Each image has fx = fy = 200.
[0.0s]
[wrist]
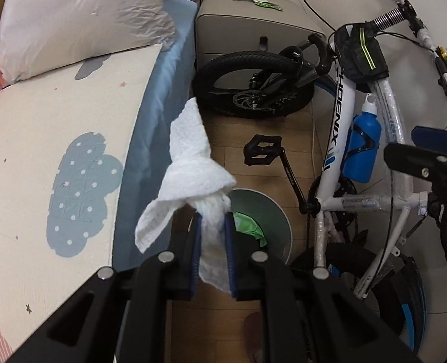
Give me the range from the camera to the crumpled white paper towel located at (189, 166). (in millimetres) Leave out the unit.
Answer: 123
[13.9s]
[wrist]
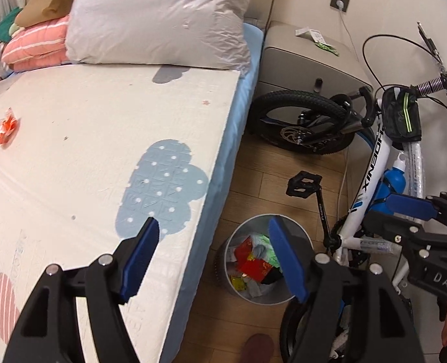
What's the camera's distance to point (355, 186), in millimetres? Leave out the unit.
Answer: 739
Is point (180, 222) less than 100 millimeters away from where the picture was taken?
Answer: no
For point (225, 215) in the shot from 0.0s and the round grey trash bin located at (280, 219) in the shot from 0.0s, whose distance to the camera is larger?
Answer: round grey trash bin located at (280, 219) in the shot from 0.0s
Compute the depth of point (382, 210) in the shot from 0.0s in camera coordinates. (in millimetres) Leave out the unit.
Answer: 300
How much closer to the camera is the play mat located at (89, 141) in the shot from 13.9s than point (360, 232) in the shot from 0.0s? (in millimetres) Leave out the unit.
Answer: 196
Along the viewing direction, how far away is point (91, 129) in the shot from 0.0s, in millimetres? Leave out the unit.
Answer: 216
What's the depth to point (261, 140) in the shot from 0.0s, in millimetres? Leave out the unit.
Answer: 415
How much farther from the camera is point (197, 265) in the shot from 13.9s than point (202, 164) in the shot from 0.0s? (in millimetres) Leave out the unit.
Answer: 103
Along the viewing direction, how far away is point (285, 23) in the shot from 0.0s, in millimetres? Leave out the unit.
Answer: 446
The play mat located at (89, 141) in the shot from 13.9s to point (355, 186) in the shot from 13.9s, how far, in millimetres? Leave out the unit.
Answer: 938
